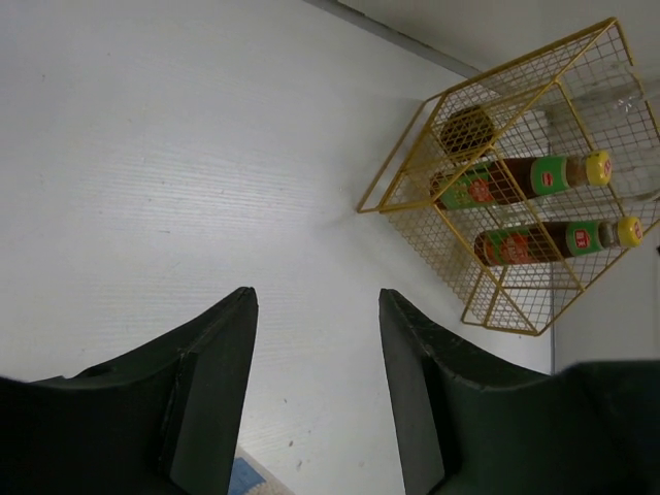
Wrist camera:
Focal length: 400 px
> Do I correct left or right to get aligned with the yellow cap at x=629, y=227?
Right.
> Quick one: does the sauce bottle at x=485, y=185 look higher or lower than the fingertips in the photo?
Higher.
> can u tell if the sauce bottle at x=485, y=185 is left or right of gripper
Right.
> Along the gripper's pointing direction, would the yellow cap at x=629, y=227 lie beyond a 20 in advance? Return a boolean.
False
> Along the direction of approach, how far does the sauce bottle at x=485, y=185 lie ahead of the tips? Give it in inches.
~10.1 in.
